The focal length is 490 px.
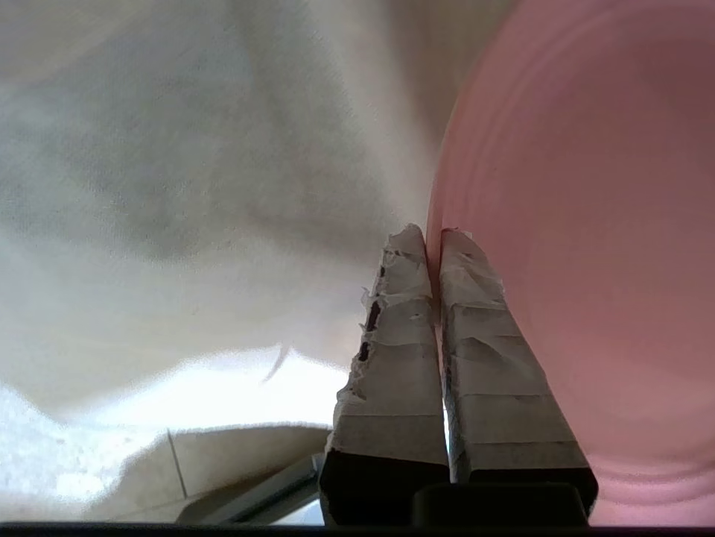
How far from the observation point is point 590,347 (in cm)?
18.9

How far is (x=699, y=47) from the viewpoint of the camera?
0.549ft

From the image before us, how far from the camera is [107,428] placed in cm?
62.7

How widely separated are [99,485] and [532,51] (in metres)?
0.704

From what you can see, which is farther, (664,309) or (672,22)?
(664,309)

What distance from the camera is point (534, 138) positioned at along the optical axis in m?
0.168

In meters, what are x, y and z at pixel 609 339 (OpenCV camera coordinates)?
(0.103, 0.029, 0.191)

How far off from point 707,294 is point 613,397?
0.062 meters

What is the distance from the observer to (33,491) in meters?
0.620

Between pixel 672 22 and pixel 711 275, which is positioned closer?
pixel 672 22

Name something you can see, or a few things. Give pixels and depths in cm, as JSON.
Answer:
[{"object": "plate", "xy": [658, 261], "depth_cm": 19.1}]

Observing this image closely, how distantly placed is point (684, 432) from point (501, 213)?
0.123 meters

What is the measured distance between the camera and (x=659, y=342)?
19.4 cm

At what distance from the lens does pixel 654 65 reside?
0.169 m

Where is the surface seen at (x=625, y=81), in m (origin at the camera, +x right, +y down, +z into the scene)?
(0.098, -0.068, 0.170)

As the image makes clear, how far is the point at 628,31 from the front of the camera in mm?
162

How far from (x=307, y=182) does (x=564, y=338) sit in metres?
0.117
